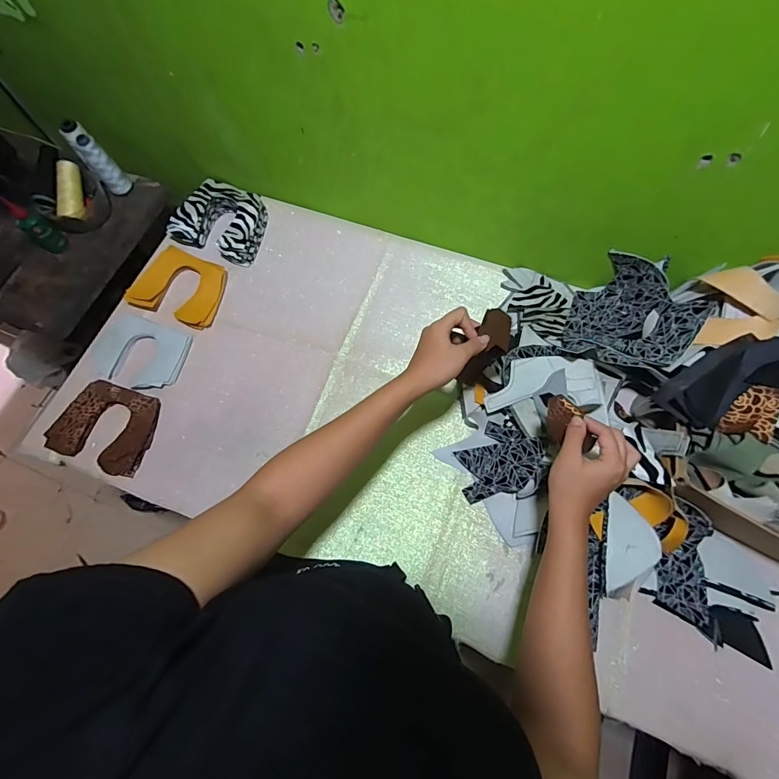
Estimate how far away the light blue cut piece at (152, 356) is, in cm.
67.3
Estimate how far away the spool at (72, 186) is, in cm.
74.8
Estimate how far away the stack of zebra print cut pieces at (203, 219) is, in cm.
74.3
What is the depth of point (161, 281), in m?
0.695
